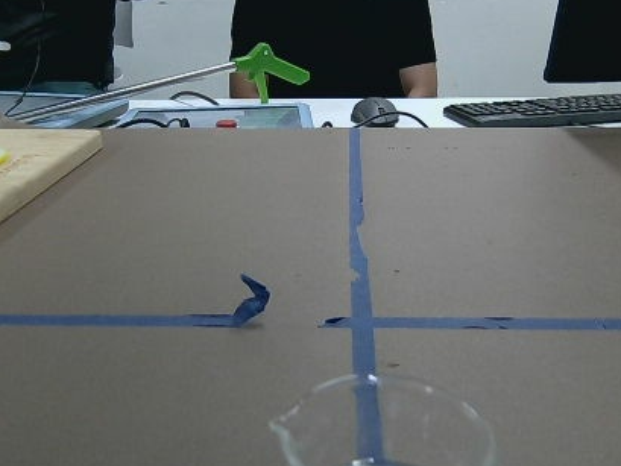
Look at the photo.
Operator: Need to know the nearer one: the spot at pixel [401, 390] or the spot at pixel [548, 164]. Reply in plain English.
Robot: It looks like the spot at pixel [401, 390] is nearer.
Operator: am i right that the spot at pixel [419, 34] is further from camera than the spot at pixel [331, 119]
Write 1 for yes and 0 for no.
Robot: 1
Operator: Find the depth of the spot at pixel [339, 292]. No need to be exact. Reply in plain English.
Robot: I'd say 37 cm.
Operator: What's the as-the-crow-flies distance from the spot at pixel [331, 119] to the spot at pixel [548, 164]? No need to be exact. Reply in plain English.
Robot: 67 cm
